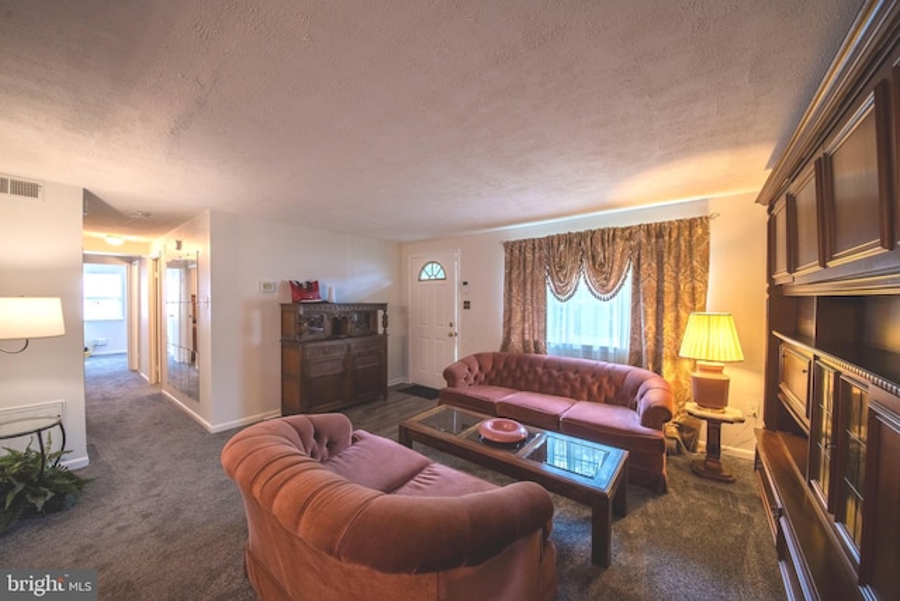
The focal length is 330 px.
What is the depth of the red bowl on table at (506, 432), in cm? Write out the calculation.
Opposite edges: (478, 430), (528, 432)
True size: about 36.8 cm
Size in pixels = sqrt((528 - 478)^2 + (432 - 430)^2) = 50 px
Distance from the camera = focal length * true size / size in pixels = 330 * 36.8 / 50 = 242.9 cm
